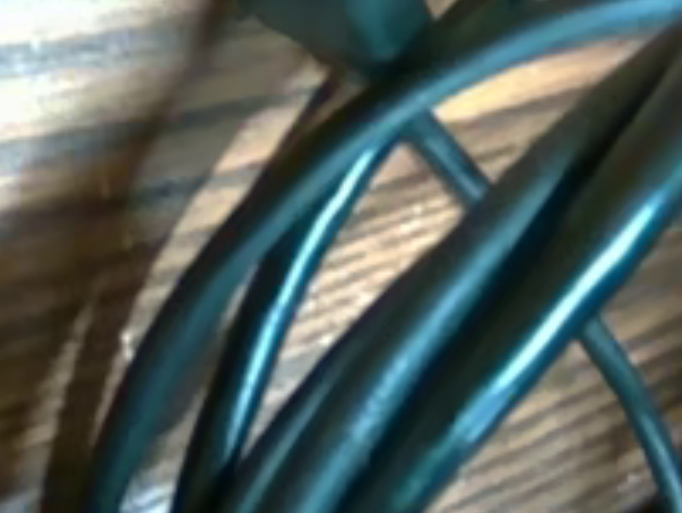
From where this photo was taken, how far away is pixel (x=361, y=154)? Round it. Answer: 9cm
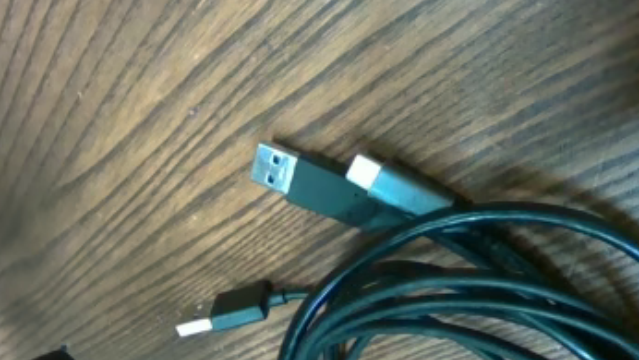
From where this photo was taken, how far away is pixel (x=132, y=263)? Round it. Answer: 23cm
